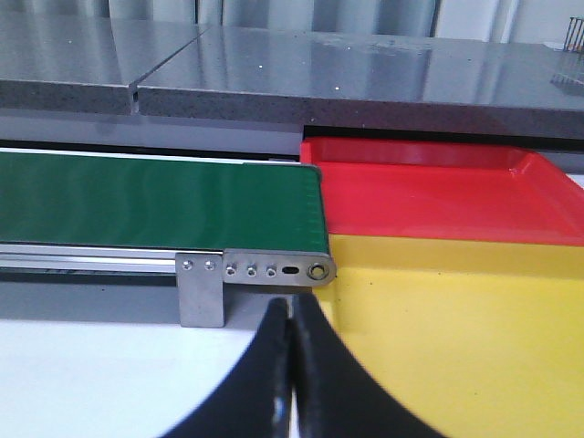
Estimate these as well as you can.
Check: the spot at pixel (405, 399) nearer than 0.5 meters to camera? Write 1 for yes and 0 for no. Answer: 1
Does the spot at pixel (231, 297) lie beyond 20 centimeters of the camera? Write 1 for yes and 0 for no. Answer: 1
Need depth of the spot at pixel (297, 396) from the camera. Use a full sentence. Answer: The camera sees the spot at pixel (297, 396) at a depth of 9.9 centimeters.
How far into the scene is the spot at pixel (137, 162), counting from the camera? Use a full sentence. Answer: The spot at pixel (137, 162) appears at a camera distance of 43.8 centimeters.
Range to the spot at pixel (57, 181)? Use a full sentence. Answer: The z-distance from the camera to the spot at pixel (57, 181) is 39.7 centimeters.
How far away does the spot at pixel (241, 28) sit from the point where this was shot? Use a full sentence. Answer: The distance from the camera to the spot at pixel (241, 28) is 108.8 centimeters.
